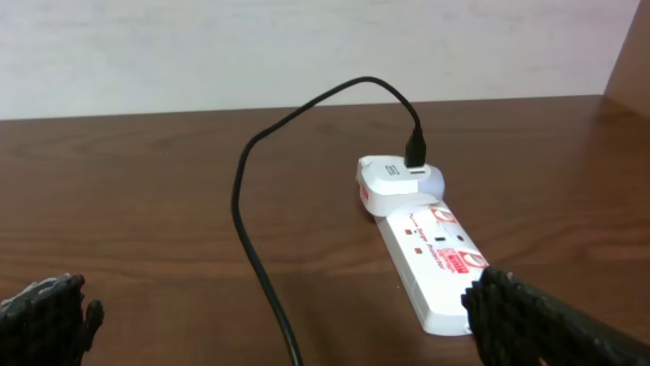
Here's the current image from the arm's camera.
What direction, left or right, puts the gripper in line with the white adapter at (438, 260)? Answer in a sentence. To center on the white adapter at (438, 260), the arm must translate right.
Measured only along the gripper's pointing direction, how far away from the fingertips is the white adapter at (438, 260)? Answer in a sentence. The remaining forward travel before the fingers are even with the white adapter at (438, 260) is 16.9 centimetres.
